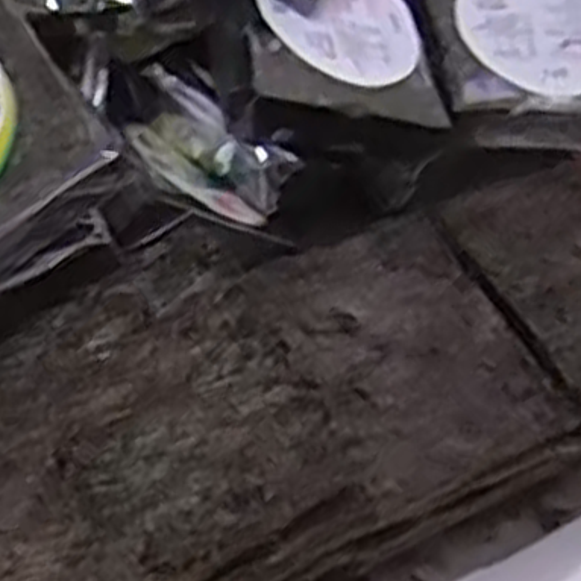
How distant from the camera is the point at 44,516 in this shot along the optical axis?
0.627m

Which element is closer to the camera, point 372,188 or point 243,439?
point 243,439

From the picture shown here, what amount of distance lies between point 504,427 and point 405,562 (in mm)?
123

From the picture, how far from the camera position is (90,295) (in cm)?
75.6

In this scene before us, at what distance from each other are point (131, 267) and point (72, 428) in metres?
0.112

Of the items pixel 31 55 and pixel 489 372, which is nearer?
pixel 31 55

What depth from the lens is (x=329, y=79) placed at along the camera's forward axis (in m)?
0.958

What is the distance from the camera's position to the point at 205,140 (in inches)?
39.91

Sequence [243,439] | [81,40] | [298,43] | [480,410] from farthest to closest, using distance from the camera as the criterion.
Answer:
[298,43] → [81,40] → [480,410] → [243,439]

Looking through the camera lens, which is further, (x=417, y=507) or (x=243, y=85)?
(x=243, y=85)

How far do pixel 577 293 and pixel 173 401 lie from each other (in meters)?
0.338

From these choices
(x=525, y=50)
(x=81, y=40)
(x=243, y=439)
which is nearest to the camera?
(x=243, y=439)

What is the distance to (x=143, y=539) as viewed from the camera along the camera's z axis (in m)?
0.681

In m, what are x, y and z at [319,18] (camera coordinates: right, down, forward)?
(0.024, -0.230, 0.985)

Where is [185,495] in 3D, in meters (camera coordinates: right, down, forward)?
(-0.061, 0.119, 0.689)

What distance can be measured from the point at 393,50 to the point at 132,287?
387 millimetres

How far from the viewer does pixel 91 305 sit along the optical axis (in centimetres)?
75.1

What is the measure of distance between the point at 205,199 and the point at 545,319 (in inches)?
11.10

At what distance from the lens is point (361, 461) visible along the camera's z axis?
690 millimetres

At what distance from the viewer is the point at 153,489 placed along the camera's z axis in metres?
0.693

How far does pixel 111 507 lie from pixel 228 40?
18.16 inches

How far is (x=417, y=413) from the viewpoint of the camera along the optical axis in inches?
30.87

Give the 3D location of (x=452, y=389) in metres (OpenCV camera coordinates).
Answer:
(0.109, 0.066, 0.807)
